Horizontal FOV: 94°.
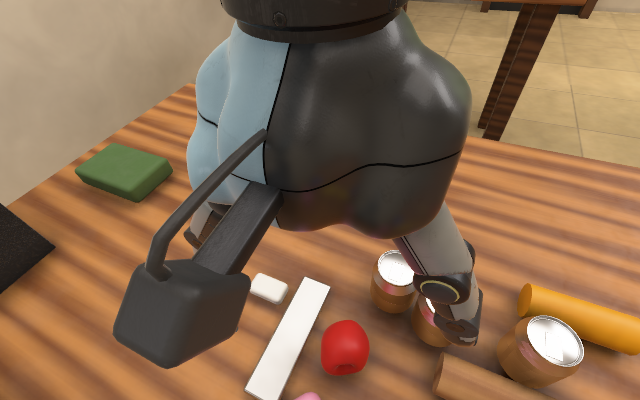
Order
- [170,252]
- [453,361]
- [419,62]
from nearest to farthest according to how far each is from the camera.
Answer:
[419,62], [453,361], [170,252]

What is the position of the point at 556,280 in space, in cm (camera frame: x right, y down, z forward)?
(32.8, 11.2, 41.7)

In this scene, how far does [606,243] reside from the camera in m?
0.45

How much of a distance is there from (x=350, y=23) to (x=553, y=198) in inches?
23.18

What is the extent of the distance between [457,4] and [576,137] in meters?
2.56

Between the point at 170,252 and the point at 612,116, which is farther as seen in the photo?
the point at 612,116

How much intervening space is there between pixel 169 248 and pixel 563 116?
2.35 meters

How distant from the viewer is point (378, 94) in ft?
0.30

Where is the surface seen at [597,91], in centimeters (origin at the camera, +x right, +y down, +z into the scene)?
(190.5, -74.5, 206.5)

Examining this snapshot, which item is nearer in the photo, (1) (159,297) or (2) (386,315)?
(1) (159,297)

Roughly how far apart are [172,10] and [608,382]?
280.0 cm

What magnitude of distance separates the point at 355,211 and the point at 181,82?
8.993 feet

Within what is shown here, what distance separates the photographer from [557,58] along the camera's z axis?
7.959ft

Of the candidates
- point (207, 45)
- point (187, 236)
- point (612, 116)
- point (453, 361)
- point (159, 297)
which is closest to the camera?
point (159, 297)

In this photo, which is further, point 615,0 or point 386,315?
point 615,0

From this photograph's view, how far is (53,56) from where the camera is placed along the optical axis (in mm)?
1632

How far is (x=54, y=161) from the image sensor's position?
5.802 ft

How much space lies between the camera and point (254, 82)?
0.287 ft

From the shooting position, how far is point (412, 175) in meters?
0.10

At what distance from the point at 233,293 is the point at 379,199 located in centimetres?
5.5

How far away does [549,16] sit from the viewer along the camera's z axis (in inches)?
39.66

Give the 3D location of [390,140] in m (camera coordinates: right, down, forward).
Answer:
(0.022, -0.019, 0.095)

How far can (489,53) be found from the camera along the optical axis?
2566mm
